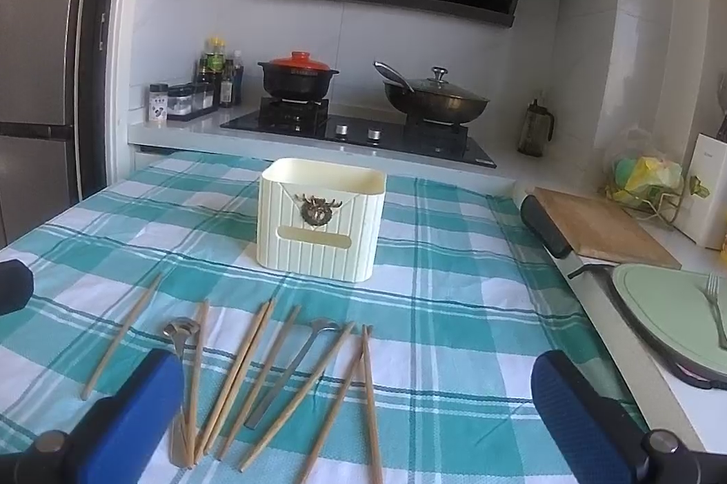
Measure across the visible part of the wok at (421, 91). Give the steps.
Physical size ≈ 30.1 cm
Edges: (384, 86), (488, 102)
Size in the image = sqrt((488 - 384)^2 + (102 - 86)^2) = 105 px
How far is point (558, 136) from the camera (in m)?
1.25
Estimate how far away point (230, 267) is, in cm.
55.4
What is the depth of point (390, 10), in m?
1.39
